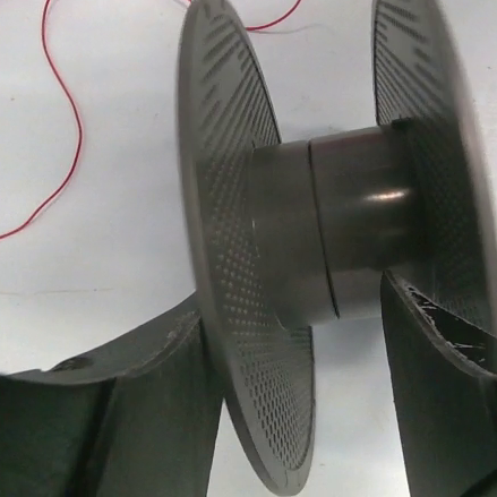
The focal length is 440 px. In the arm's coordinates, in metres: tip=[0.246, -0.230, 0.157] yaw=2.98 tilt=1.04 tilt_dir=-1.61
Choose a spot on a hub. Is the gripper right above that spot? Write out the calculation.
Hub: at (343, 225)
Going straight down, the gripper lands at: (313, 282)
Gap right in the picture ≈ 0.012 m
Gap up in the picture ≈ 0.019 m
Picture right, in the arm's axes = (cos(yaw), sin(yaw)) = (cos(2.98), sin(2.98)) = (-0.987, 0.161)
Picture up, in the arm's axes = (-sin(yaw), cos(yaw)) = (-0.161, -0.987)
Move = gap right × picture right + gap up × picture up = 0.012 × (-0.987, 0.161) + 0.019 × (-0.161, -0.987) = (-0.015, -0.017) m
Goal = tip + move = (0.246, -0.230) + (-0.015, -0.017) = (0.231, -0.247) m
Length of the move = √((-0.015)² + (-0.017)²) = 0.023 m
Lined up (within 0.02 m)? 0.023 ≥ 0.02, so no
